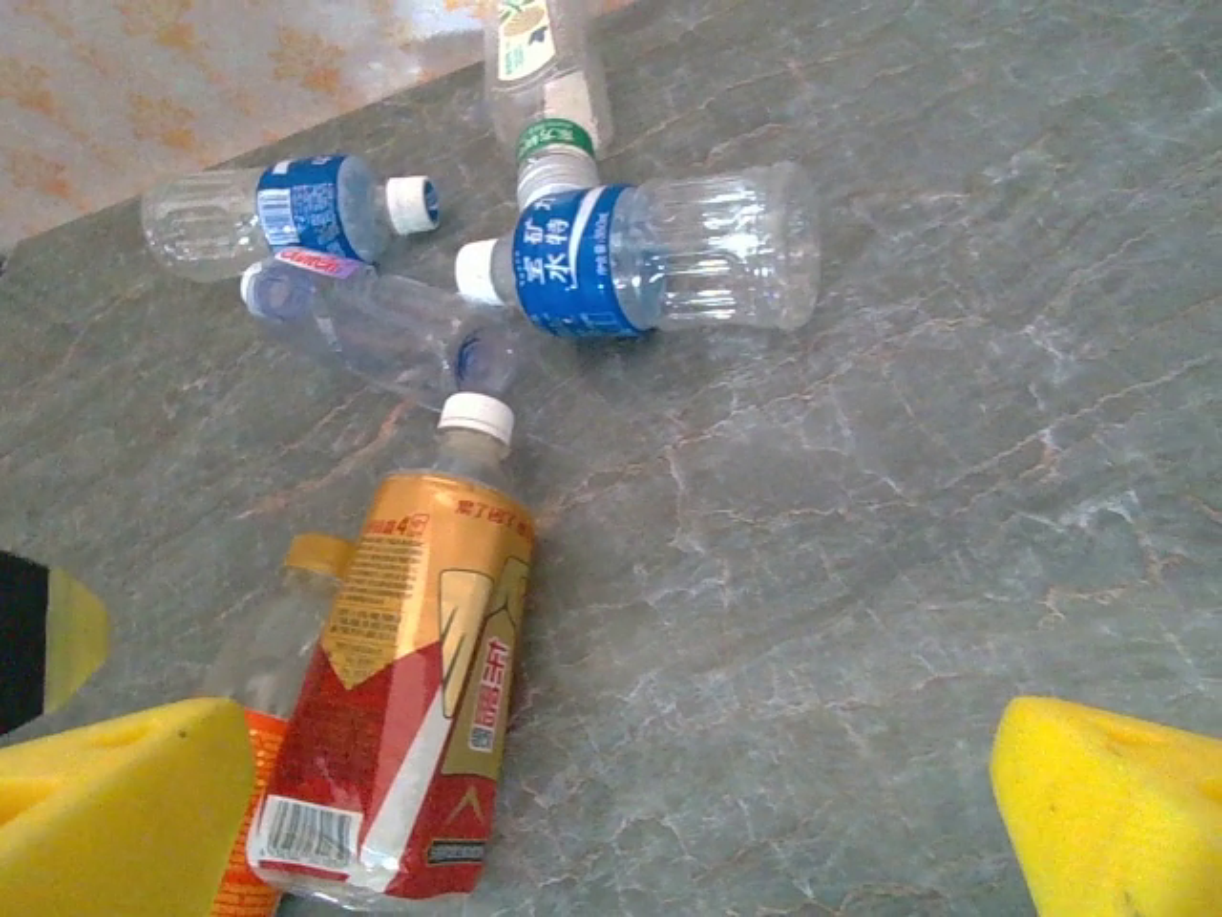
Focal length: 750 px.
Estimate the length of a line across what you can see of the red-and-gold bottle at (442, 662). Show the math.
Physical size ~ 6.8 cm
Opposite edges: (327, 621), (508, 686)
Size in pixels = sqrt((508 - 327)**2 + (686 - 621)**2) = 192 px
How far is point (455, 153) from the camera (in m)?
0.46
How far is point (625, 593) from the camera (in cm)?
29.4
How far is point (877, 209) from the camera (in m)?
0.33
